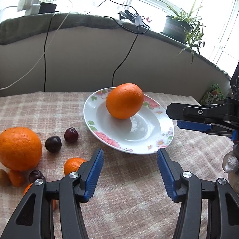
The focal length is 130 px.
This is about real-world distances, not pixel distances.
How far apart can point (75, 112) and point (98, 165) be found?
171mm

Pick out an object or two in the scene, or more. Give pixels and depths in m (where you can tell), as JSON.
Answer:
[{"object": "big orange", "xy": [124, 101], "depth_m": 0.227}, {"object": "white flowered plate", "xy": [92, 126], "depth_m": 0.194}, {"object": "power strip", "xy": [29, 4]}, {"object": "small mandarin", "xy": [73, 165], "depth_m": 0.138}, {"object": "potted plant", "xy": [181, 26]}]

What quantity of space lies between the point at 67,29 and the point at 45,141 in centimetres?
31.1

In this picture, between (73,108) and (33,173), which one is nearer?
(33,173)

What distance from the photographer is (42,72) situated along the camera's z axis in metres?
0.33

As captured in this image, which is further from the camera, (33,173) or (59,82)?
(59,82)

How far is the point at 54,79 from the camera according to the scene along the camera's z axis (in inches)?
14.25

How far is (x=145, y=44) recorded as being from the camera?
384mm

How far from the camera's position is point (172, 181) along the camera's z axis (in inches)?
2.76

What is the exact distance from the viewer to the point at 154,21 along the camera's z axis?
918mm

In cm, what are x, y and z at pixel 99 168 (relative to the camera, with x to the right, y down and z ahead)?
(-1.8, 4.2, 10.2)

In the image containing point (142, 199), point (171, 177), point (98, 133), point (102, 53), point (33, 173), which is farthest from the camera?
point (102, 53)

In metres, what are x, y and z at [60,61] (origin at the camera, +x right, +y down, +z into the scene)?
(-0.187, -0.180, 0.330)

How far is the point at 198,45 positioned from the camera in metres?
0.32

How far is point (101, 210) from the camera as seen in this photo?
128 mm

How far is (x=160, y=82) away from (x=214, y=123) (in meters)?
0.47

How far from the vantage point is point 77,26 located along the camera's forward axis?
27.7 cm

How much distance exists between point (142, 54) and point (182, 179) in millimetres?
442
